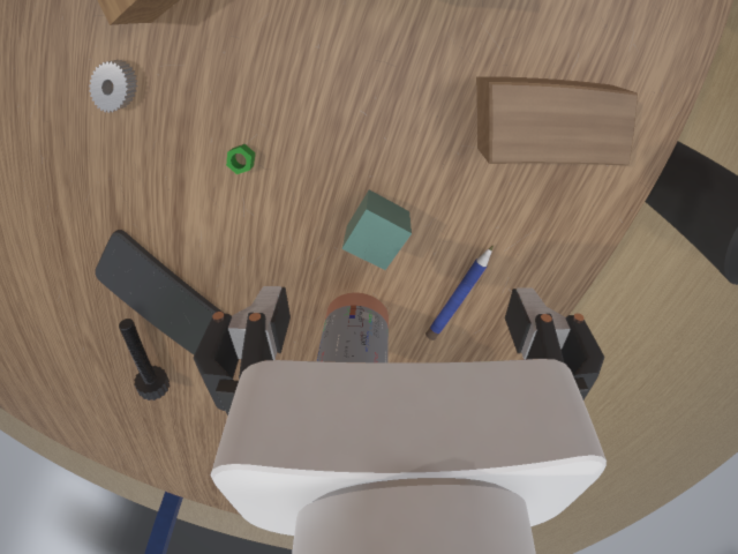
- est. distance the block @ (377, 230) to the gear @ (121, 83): 19 centimeters
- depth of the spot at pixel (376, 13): 17 centimeters
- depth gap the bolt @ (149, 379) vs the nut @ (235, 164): 11 centimeters
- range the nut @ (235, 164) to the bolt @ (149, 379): 25 centimeters
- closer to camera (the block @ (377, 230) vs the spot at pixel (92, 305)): the block @ (377, 230)
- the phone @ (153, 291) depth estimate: 28 centimeters
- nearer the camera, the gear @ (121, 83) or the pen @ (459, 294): the gear
